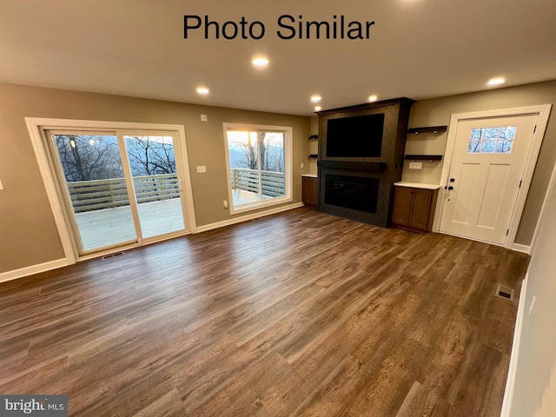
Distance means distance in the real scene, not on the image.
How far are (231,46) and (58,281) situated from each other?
3486mm

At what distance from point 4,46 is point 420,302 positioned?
14.1 feet

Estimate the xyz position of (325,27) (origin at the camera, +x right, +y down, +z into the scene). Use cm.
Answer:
(34, -131, 156)

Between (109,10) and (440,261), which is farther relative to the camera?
(440,261)

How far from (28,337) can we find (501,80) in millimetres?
5871

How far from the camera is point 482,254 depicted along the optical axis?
3211 millimetres

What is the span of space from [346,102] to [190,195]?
3.42 m

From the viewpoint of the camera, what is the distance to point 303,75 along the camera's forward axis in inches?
98.8

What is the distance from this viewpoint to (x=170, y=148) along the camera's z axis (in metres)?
3.90

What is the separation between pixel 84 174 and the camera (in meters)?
3.35

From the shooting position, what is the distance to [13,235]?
278 centimetres

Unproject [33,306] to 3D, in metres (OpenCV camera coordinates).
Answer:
(-2.63, 1.05, 2.31)

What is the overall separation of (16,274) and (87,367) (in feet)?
7.77

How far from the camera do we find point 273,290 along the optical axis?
2.48 meters

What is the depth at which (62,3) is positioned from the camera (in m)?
1.24

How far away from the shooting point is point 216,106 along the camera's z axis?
165 inches

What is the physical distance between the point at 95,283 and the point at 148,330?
135 centimetres

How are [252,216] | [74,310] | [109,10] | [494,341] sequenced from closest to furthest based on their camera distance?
[109,10] < [494,341] < [74,310] < [252,216]

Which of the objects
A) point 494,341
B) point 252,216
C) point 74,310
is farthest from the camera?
point 252,216

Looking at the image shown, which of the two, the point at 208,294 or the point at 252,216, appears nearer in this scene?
the point at 208,294

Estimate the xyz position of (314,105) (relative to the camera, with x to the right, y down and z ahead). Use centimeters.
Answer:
(72, -207, 432)

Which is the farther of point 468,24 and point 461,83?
point 461,83

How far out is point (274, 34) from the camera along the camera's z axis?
1620 mm
